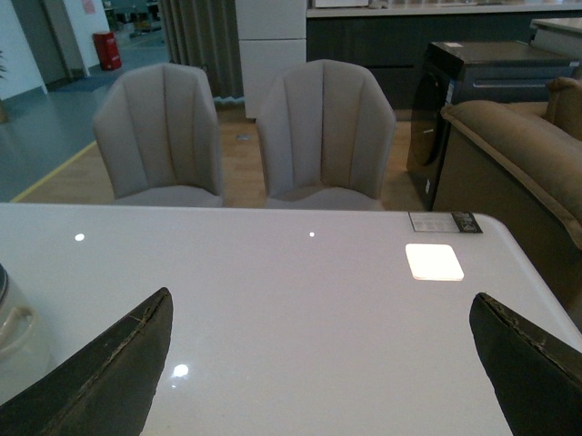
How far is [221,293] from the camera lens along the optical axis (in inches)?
23.78

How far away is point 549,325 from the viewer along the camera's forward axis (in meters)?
0.543

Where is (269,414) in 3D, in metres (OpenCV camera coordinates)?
(-0.026, 0.230, 0.430)

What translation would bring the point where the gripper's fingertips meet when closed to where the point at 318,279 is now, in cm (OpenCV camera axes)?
(4.0, 7.7, 53.3)

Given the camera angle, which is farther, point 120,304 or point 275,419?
point 120,304

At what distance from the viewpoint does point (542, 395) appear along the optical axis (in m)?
0.075

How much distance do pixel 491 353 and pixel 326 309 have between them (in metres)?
0.497

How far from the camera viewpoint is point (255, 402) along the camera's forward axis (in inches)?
17.40

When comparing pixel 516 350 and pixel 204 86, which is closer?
pixel 516 350

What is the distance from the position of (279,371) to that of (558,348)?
0.444 m

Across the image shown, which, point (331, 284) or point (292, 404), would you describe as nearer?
point (292, 404)

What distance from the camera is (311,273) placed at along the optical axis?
2.116 feet

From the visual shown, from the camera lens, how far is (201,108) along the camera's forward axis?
3.788 feet

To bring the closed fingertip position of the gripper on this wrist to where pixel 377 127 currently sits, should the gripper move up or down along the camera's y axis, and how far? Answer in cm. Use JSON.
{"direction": "up", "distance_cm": 30.9}

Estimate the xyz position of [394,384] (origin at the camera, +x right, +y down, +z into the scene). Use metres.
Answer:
(0.132, 0.209, 0.463)

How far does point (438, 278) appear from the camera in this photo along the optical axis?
63.2 centimetres

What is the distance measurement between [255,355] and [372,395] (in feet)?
0.534

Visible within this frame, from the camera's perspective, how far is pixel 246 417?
1.400 feet

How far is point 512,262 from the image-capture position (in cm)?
66.6

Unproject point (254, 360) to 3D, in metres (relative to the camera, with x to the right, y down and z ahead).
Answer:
(-0.051, 0.189, 0.494)

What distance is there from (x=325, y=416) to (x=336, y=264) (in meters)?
0.286

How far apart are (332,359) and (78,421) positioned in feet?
1.534

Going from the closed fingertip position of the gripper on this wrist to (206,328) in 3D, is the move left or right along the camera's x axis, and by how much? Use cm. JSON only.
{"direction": "left", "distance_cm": 13.4}

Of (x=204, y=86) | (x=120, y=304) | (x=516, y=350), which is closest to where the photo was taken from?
(x=516, y=350)

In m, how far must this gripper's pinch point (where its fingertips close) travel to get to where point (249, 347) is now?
0.445

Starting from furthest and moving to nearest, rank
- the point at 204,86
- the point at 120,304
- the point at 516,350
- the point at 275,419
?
the point at 204,86 > the point at 120,304 > the point at 275,419 > the point at 516,350

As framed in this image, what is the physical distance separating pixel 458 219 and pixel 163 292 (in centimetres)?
79.2
